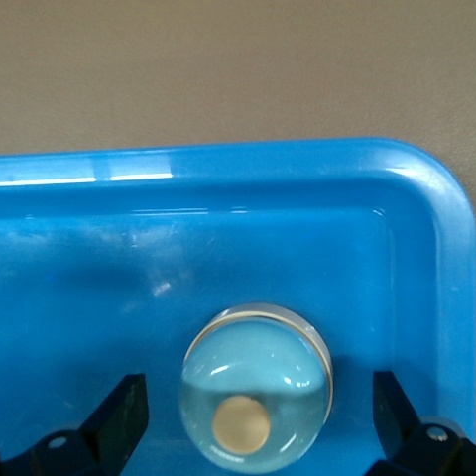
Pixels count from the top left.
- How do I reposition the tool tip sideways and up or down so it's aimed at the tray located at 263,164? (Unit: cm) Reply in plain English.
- The move is 0.3 centimetres right and 8.9 centimetres up.
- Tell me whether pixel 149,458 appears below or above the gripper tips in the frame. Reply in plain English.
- In the frame, pixel 149,458 is below the gripper tips.
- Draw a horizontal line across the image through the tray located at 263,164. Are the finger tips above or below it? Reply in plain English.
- The finger tips appear below the tray located at 263,164 in the image.
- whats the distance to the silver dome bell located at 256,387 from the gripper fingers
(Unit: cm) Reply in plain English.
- The silver dome bell located at 256,387 is 3.2 centimetres away.
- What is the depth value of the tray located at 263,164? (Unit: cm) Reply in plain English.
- About 13.4 centimetres from the camera.
